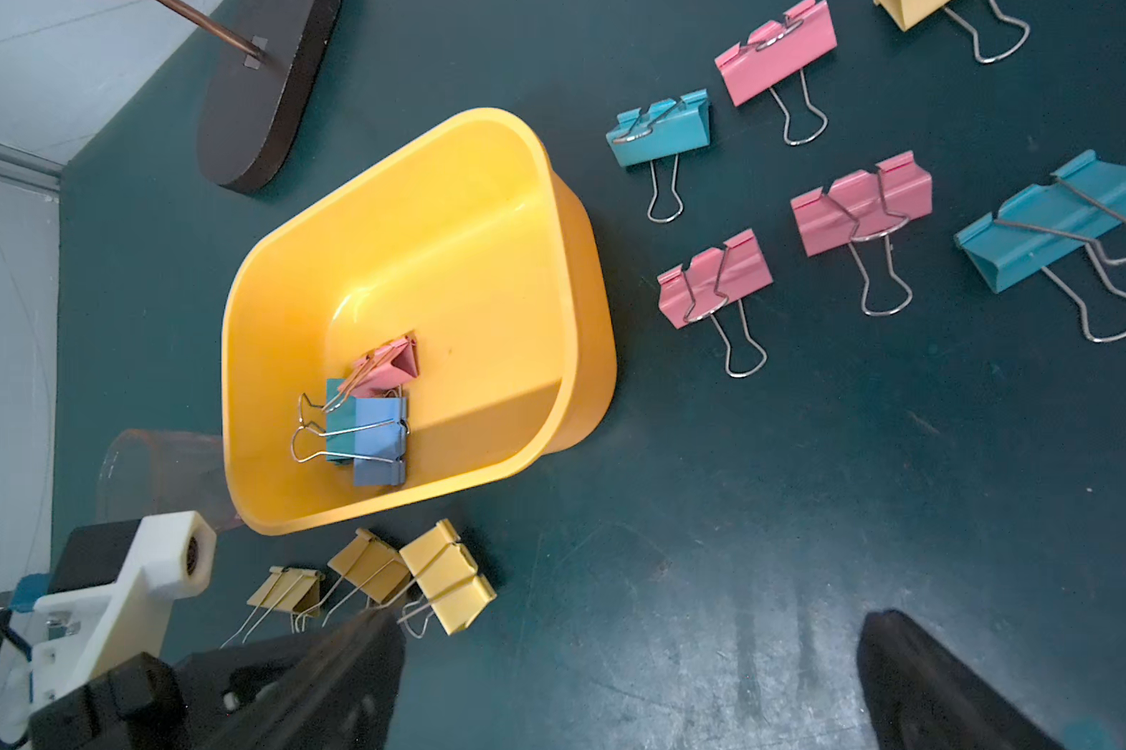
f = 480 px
the pink clip at (785, 46) grasp width: 0.029 metres.
the blue clip at (670, 130) to the pink clip at (785, 46) dist: 0.063 metres.
the pink clip at (785, 46) depth (from camera): 0.231 metres.
the blue clip at (670, 130) depth: 0.247 metres.
